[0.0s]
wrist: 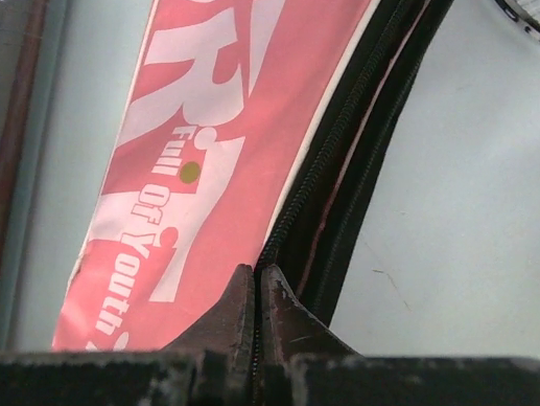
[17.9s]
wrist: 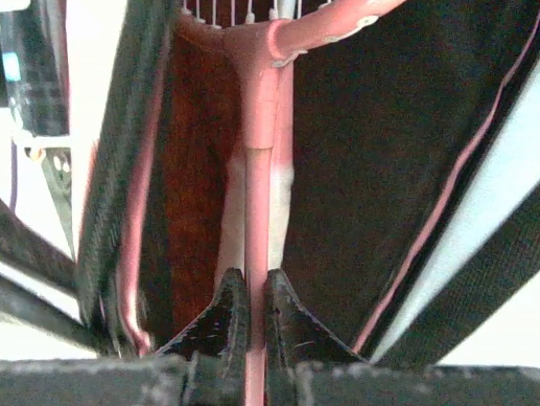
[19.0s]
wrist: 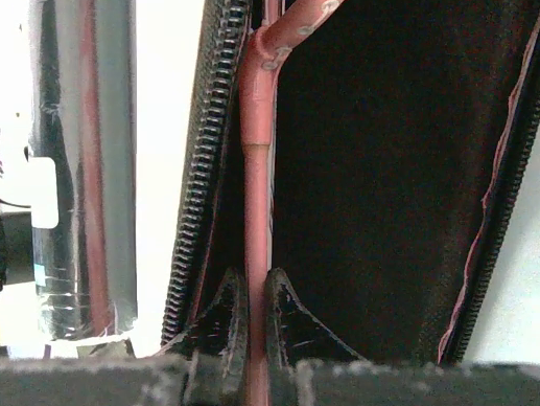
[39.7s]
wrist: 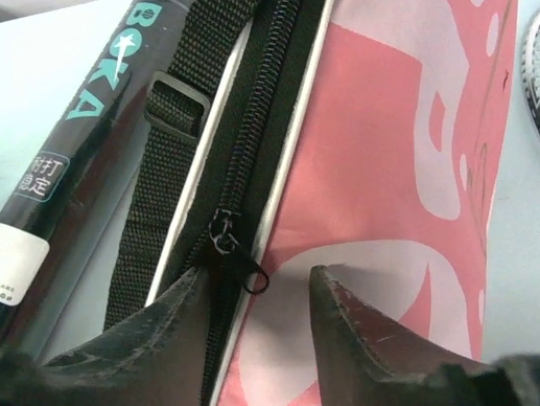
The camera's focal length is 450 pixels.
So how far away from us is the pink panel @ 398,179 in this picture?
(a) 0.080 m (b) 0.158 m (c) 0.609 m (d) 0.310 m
b
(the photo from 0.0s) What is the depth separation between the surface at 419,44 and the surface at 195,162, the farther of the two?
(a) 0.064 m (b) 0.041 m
a
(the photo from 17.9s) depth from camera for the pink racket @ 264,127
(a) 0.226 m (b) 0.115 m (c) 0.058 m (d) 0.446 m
b
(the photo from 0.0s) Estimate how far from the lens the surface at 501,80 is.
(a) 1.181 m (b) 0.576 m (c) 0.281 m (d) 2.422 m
c
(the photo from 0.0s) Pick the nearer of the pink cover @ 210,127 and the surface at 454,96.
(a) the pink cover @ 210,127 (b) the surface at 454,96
a
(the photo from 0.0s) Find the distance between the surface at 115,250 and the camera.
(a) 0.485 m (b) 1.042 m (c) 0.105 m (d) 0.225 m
d
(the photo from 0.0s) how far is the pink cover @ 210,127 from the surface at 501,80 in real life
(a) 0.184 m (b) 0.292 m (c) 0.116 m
a
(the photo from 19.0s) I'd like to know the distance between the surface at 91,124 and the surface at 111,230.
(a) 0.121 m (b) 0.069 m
b
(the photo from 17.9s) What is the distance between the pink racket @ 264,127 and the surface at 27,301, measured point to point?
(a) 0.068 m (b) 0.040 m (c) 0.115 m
a
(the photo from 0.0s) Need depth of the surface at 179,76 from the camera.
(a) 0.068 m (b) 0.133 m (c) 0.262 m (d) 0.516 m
c
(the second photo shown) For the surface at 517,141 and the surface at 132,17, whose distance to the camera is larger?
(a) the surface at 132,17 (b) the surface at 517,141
b
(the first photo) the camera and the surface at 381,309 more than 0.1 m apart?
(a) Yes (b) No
a
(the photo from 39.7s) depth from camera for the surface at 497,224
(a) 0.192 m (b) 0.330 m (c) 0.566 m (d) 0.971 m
b
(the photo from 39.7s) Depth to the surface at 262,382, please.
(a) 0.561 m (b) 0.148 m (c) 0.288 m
b
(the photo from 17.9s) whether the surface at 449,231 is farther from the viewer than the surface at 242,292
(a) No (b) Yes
b
